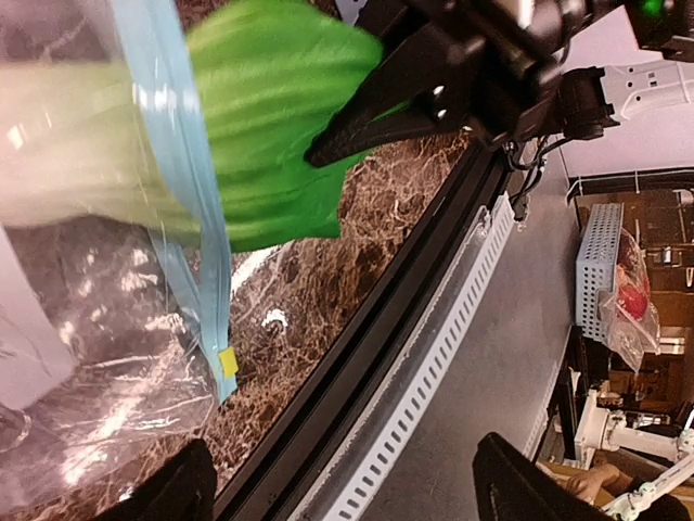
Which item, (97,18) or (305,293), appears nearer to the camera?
(97,18)

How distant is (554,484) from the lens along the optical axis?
0.060 meters

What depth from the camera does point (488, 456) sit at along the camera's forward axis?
8.5 centimetres

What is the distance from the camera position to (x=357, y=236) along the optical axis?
0.828ft

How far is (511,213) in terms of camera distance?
1.420 feet

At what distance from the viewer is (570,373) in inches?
23.50

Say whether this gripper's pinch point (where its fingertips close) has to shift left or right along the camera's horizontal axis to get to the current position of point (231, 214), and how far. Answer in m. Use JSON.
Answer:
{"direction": "left", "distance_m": 0.041}

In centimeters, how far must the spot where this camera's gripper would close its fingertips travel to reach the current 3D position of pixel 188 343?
11.3

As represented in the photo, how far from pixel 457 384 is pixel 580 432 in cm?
67.0

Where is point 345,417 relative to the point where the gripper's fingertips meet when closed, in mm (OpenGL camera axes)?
(3, -54, -151)

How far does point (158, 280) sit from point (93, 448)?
91 mm

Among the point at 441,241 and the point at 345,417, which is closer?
the point at 345,417

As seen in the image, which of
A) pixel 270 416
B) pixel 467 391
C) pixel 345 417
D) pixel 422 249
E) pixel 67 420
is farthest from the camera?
pixel 467 391

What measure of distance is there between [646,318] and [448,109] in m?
0.714

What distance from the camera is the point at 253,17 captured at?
96mm

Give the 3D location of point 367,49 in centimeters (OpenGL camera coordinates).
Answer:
(1.1, 7.9, -12.3)

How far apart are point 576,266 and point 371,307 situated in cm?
56.0

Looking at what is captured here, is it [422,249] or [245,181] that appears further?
[422,249]

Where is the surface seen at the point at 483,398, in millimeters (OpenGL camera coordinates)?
(164, -154, -379)

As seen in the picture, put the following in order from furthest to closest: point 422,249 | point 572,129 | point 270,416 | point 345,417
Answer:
1. point 572,129
2. point 422,249
3. point 345,417
4. point 270,416

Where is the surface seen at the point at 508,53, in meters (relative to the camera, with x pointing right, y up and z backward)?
(0.062, 0.076, -0.111)

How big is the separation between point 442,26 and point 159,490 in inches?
6.51

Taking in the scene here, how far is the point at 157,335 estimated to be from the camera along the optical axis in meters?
0.164

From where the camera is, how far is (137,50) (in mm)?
62

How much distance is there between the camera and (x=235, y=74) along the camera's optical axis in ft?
0.312

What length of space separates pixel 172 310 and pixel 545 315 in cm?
55.4

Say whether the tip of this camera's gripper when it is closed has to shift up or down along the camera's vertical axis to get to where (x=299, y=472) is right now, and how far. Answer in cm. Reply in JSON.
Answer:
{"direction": "down", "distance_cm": 8.4}
